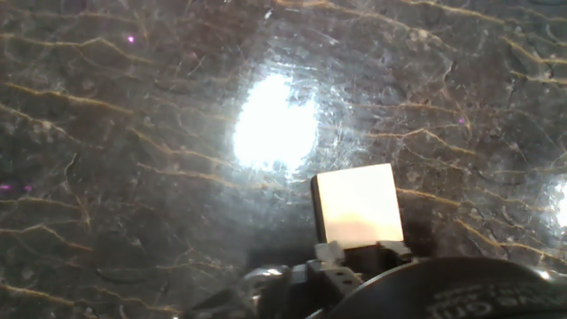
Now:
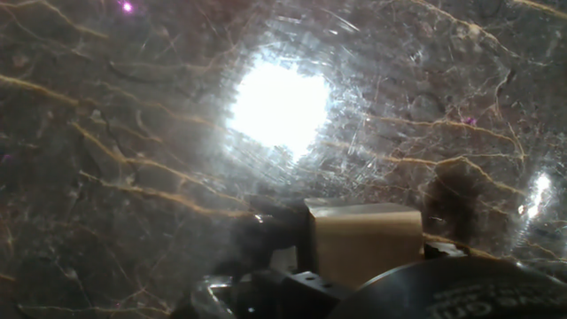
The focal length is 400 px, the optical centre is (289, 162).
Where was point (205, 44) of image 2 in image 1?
[224, 62]
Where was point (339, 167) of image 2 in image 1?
[332, 144]
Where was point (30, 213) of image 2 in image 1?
[102, 197]
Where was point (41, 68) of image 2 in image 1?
[103, 89]
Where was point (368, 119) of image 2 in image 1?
[350, 106]
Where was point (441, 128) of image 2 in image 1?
[405, 109]
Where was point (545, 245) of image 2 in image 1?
[493, 190]
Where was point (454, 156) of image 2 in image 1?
[417, 129]
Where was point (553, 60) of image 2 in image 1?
[483, 51]
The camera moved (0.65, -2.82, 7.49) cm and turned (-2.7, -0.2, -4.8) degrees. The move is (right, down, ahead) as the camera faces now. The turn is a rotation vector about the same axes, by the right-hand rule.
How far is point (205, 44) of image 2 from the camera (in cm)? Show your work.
Same point in image 1: (224, 62)
Lens distortion: small
Without the rotation = (224, 62) rotated by (2.7, 0.2, 4.8) degrees = (234, 37)
Parallax in x = 234 - 205 = 29 px
Pixels from centre = 234 - 289 = -55 px
Depth = (focal length * move right - pixels from centre * move ahead) / parallax = (400 * 0.65 - (-55) * 7.49) / 29 = (260 - (-411.95)) / 29 = 671.95 / 29 = 23.2 cm
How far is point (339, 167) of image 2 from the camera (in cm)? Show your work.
Same point in image 1: (332, 144)
Lens distortion: small
Without the rotation = (332, 144) rotated by (2.7, 0.2, 4.8) degrees = (336, 129)
Parallax in y = 129 - 167 = -38 px
Pixels from centre = 129 - 162 = -33 px
Depth = (focal length * move down - pixels from centre * move ahead) / parallax = (400 * (-2.82) - (-33) * 7.49) / (-38) = (-1128 - (-247.17)) / (-38) = -880.83 / (-38) = 23.2 cm
